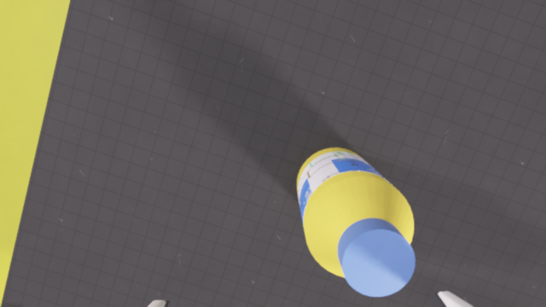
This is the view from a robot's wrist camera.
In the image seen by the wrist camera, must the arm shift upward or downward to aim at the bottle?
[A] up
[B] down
A
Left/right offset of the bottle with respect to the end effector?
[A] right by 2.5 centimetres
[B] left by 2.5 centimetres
A
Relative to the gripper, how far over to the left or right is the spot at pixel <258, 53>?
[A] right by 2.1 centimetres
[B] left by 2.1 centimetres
B
